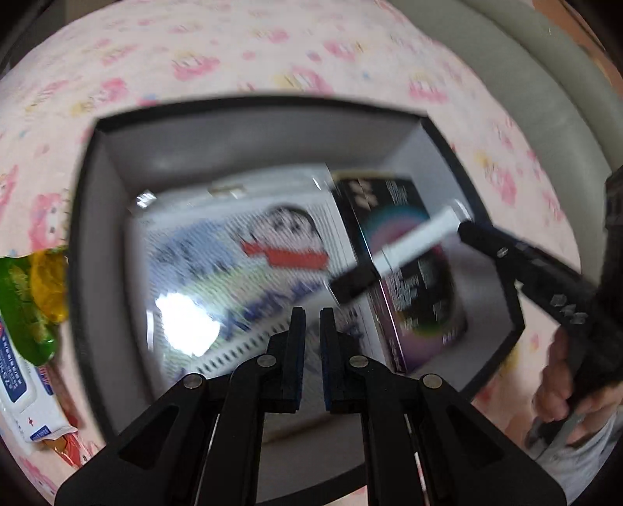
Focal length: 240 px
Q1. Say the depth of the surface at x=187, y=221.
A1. 159 millimeters

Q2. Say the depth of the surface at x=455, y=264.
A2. 214 millimeters

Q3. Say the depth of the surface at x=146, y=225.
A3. 148 millimeters

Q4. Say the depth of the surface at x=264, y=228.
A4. 173 millimeters

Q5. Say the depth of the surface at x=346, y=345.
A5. 89 millimeters

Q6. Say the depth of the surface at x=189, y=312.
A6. 141 millimeters

